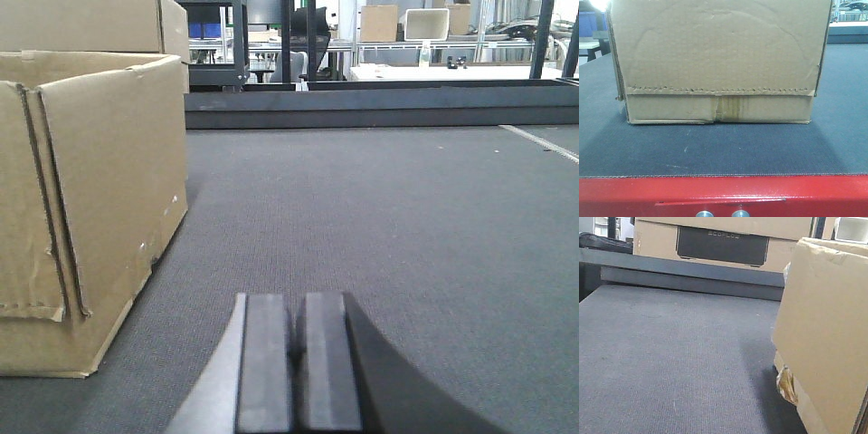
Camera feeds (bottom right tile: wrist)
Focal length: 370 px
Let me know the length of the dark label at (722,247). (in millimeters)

237mm.

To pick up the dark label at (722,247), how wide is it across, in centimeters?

Looks like 7cm.

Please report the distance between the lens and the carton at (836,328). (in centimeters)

Approximately 35cm.

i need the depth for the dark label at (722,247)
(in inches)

38in from the camera.

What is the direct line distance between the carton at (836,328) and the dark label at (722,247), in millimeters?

Roughly 675mm in a straight line.

